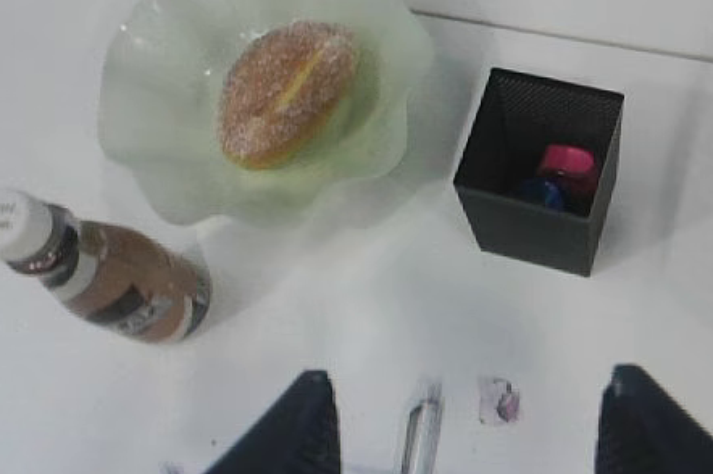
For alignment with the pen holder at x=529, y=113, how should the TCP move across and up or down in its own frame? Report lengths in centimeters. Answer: In gripper coordinates, pointing the fingers straight at the pen holder at x=529, y=113 calls for a shift of 4.4 centimeters to the right and 5.6 centimeters down.
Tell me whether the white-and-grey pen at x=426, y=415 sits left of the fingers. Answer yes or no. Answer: yes
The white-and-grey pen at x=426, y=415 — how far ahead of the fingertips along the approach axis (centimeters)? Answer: 27.2 centimeters in the pointing direction.
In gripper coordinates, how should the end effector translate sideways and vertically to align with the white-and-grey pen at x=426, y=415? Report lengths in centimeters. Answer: Go 1.7 centimeters to the left and 21.8 centimeters down.
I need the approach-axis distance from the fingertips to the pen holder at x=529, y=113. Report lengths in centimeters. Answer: About 33.4 centimeters.
